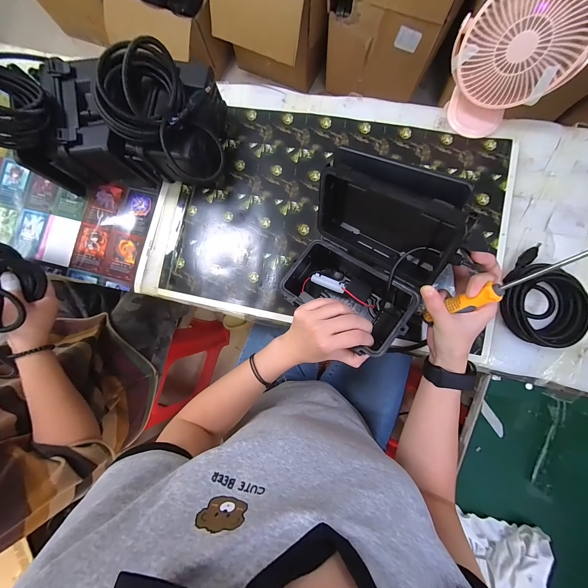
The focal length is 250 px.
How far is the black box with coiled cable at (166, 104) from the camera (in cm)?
40.4
